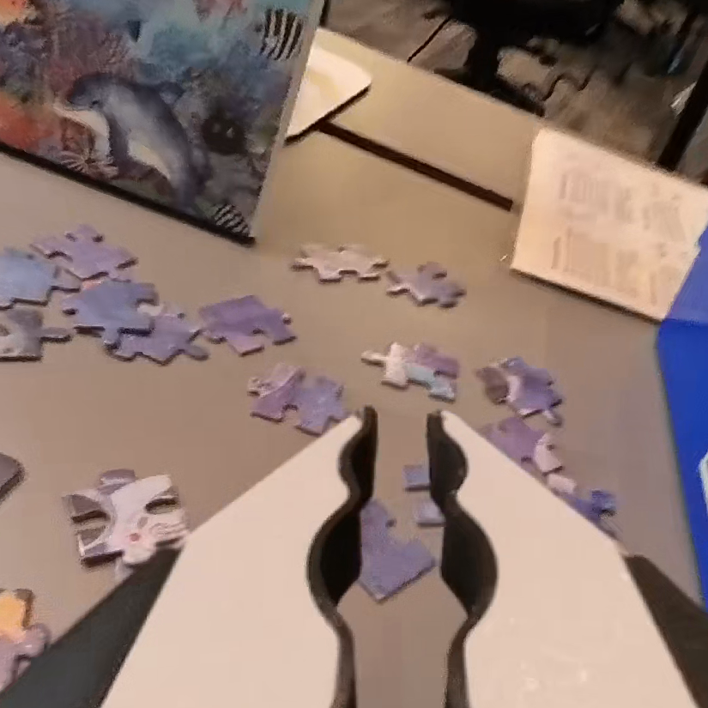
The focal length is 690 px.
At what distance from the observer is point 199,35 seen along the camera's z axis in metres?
0.341

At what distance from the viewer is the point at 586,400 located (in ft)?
1.009

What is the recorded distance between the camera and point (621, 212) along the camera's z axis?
0.472 m

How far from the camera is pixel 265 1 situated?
0.333 metres

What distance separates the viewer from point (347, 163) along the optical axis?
0.441 metres

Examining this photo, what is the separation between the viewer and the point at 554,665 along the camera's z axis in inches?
2.78

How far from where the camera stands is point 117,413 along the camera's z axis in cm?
24.8

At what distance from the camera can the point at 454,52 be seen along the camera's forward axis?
3150 millimetres
